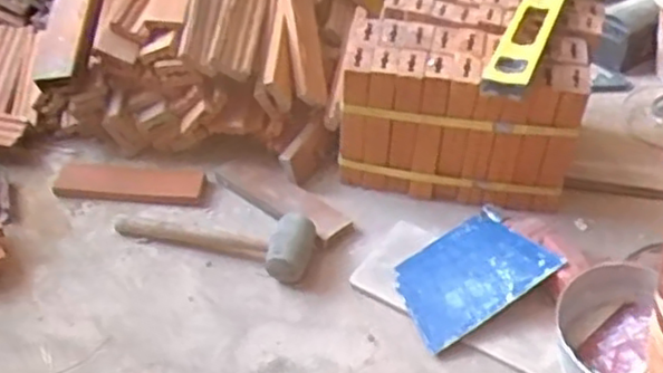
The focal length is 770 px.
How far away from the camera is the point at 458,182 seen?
1.172 meters

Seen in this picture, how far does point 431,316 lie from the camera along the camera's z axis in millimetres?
1012

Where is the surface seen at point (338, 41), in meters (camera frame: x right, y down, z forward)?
(0.013, -0.252, 1.362)

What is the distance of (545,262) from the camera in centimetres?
103.6

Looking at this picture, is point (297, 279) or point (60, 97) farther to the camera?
point (60, 97)

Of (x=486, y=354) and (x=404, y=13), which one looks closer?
(x=486, y=354)

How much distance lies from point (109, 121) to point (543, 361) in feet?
2.444

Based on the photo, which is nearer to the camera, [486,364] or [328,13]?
[486,364]

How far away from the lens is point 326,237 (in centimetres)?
113.2

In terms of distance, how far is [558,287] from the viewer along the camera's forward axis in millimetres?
1018

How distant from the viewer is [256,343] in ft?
3.278

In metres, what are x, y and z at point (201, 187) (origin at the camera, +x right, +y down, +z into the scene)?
(-0.203, 0.001, 1.218)

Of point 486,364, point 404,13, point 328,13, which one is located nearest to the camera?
point 486,364

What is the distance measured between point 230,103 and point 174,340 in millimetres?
384

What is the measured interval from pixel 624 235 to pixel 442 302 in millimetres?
322

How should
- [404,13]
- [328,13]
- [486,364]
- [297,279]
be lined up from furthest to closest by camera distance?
1. [328,13]
2. [404,13]
3. [297,279]
4. [486,364]

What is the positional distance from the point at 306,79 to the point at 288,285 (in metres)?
0.364

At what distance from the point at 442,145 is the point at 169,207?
0.426 m

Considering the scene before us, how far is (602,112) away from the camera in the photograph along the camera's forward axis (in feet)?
4.493

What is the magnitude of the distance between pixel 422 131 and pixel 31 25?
0.759 metres

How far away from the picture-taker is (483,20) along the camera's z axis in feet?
3.837

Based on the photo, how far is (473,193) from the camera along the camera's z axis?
46.52 inches

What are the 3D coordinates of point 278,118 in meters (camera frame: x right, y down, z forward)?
(-0.084, -0.107, 1.243)
